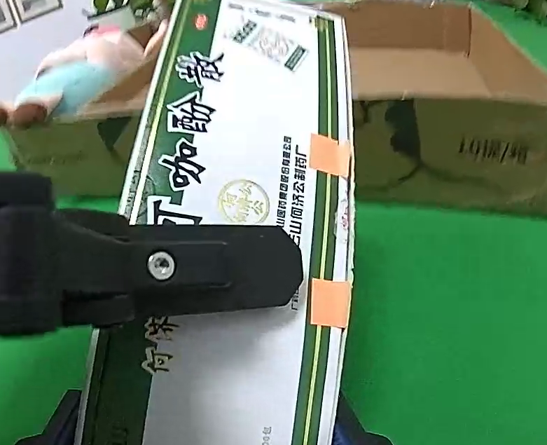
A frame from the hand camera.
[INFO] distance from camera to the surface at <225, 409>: 9 centimetres
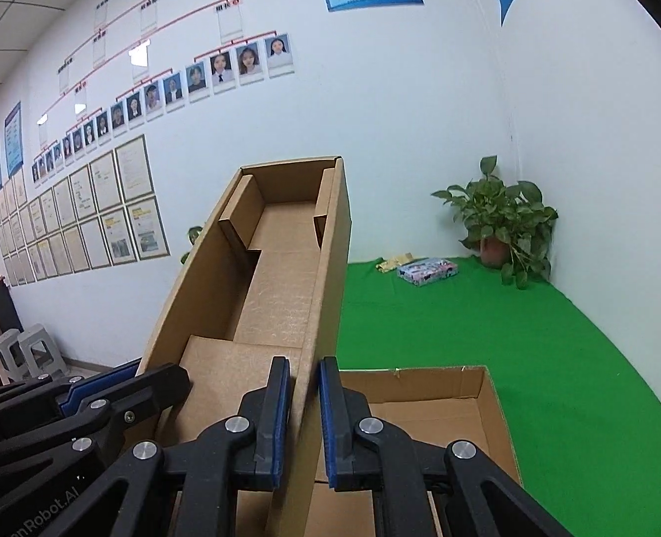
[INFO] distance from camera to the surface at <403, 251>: 121 centimetres
